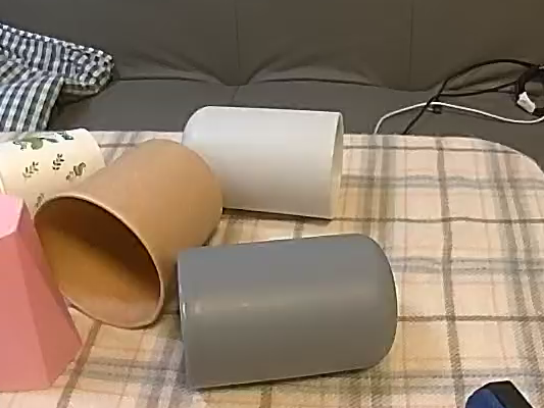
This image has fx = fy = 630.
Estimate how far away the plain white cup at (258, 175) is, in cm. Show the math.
Real size ~ 6.9 cm
Edges: (256, 214), (263, 108)
Apparent size = sqrt((263 - 256)**2 + (214 - 108)**2) = 106 px
Distance from the camera = focal length * real size / apparent size = 630 * 6.9 / 106 = 41.0 cm
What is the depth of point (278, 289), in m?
0.283
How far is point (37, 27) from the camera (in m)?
1.113
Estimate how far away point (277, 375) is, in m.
0.291
